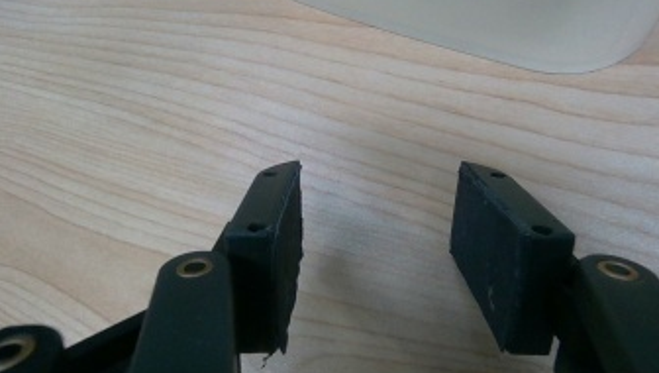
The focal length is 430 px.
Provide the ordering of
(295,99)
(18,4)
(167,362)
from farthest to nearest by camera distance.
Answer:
(18,4), (295,99), (167,362)

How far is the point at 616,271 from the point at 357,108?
9.0 cm

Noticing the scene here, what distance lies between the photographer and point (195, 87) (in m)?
0.16

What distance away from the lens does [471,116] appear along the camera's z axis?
12.7 centimetres

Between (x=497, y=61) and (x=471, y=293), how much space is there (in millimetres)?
75

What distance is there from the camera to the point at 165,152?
15.0 centimetres

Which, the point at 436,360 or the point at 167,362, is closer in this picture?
the point at 167,362

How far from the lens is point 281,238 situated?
0.252ft

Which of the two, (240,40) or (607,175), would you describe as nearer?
(607,175)

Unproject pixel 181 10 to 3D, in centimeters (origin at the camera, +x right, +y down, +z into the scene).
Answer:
(-6.6, -7.8, 18.8)

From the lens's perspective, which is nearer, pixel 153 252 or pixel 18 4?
pixel 153 252

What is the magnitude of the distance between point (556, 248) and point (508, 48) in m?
0.08

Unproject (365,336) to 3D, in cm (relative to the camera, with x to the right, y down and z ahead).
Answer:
(0.9, 3.7, 10.5)

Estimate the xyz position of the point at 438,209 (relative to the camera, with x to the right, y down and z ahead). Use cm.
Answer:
(3.0, 0.6, 11.6)

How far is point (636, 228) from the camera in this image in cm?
10.1

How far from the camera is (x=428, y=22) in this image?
0.447 ft

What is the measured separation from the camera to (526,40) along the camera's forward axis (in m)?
0.12

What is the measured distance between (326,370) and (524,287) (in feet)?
0.18

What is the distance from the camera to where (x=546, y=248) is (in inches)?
2.61

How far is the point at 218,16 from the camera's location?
0.590 ft

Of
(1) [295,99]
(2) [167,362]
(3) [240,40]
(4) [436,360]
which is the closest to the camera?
(2) [167,362]

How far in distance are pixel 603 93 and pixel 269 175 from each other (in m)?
0.10

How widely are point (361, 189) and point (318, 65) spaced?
0.05m
